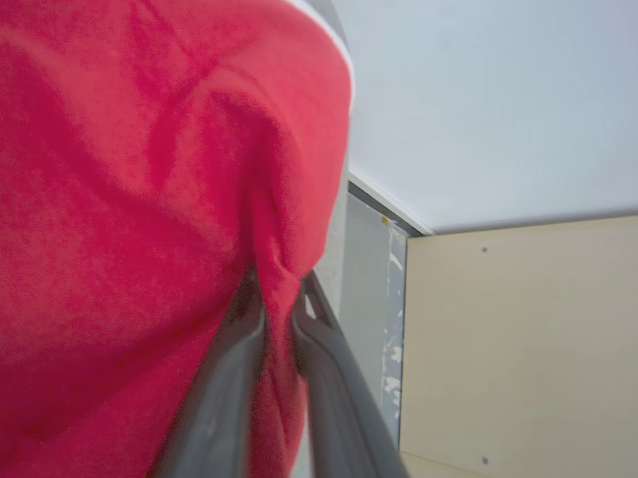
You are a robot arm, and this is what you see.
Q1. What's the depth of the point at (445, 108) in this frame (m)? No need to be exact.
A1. 0.54

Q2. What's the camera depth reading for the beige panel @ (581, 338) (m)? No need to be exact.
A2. 0.70

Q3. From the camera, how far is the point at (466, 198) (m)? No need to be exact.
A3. 0.78

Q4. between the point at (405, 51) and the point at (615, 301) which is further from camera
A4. point at (615, 301)

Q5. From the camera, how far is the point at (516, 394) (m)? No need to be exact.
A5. 0.73

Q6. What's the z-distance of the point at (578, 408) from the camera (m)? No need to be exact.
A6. 0.66

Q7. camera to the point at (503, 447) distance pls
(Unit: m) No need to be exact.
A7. 0.71

